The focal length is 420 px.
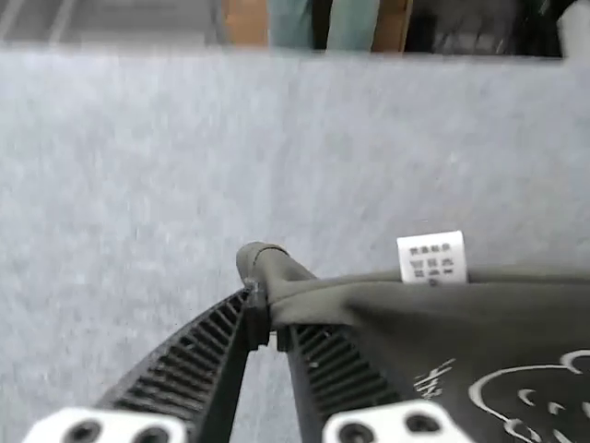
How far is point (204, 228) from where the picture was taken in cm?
40.4

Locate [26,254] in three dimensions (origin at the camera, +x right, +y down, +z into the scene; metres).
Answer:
(-0.252, 0.036, 0.411)

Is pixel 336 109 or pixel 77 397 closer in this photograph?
pixel 77 397

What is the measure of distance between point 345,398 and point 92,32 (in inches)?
70.21

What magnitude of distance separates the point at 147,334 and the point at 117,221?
118 mm

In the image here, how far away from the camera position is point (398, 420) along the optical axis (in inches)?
2.80

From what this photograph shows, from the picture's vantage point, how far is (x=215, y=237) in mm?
399

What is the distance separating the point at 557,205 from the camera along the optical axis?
0.375 metres

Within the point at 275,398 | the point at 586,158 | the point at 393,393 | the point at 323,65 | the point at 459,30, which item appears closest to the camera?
the point at 393,393

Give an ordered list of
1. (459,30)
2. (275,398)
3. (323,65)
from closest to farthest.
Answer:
(275,398) → (323,65) → (459,30)

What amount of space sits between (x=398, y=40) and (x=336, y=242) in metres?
1.008

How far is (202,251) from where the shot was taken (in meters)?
0.394

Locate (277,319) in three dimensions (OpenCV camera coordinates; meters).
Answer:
(-0.002, 0.027, 0.112)

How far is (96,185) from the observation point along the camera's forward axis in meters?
0.435

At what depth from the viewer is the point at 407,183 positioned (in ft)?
1.310

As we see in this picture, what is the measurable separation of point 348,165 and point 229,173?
0.120 meters

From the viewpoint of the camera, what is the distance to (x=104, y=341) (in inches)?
14.54

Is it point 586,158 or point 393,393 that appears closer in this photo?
point 393,393

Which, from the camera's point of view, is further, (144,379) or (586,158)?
(586,158)

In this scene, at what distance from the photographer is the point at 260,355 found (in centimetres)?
35.0

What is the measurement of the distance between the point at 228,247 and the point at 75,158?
203 millimetres

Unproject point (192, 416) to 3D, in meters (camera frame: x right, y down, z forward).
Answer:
(-0.017, 0.036, 0.077)

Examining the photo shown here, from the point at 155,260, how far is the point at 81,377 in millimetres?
114
